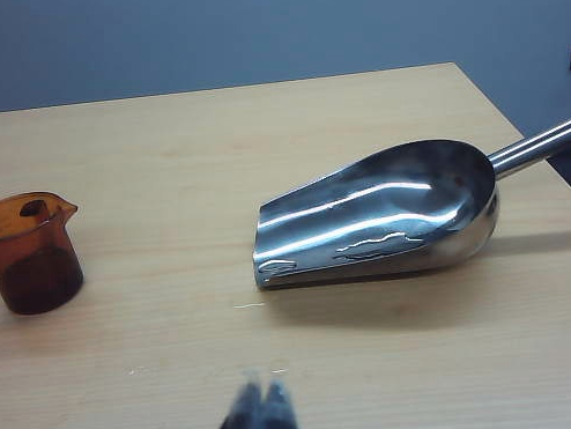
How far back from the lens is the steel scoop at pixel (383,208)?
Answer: 0.365 meters from the camera.
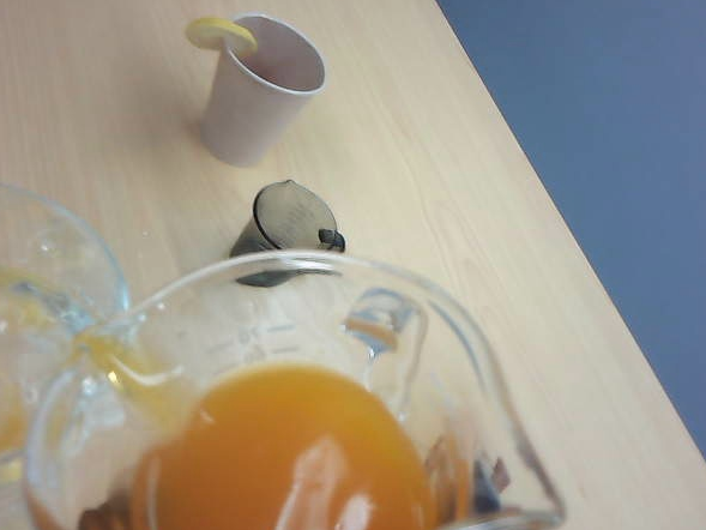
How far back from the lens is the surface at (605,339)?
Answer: 0.563 meters from the camera.
